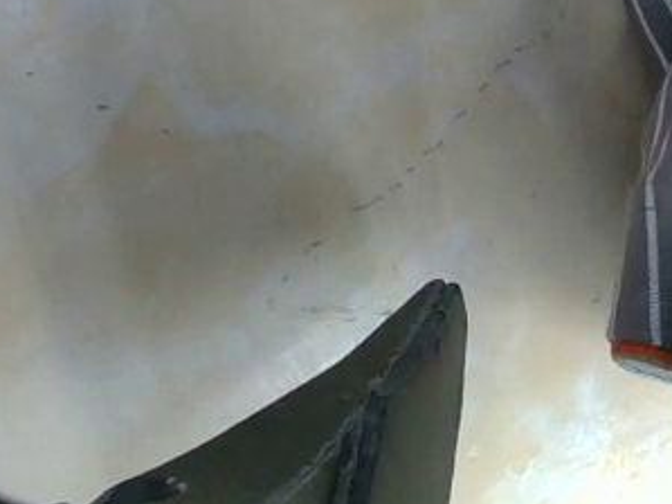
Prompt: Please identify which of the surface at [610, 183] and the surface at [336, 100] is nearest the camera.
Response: the surface at [336, 100]

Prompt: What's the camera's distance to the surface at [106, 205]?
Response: around 14.2 centimetres

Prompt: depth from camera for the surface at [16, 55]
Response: around 13.3 centimetres

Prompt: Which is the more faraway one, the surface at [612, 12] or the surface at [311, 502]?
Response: the surface at [612, 12]

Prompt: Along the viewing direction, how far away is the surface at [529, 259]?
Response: around 18.0 centimetres

